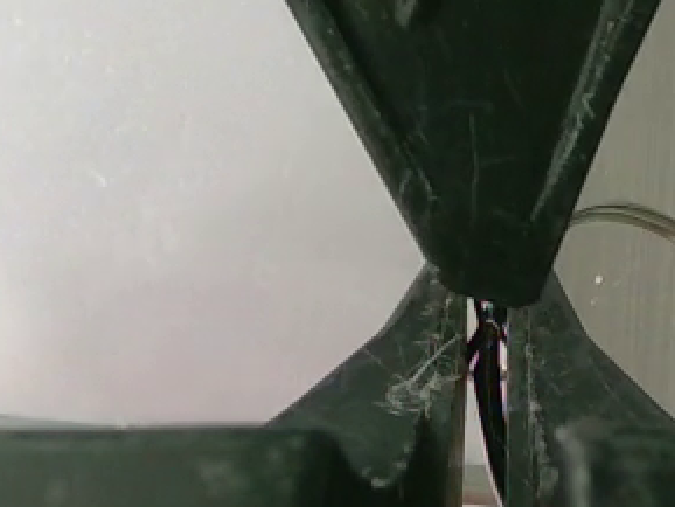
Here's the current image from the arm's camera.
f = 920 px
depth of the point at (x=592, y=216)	74.7 cm
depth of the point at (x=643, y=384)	66.0 cm
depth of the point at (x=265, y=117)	77.8 cm
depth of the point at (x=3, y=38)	70.6 cm
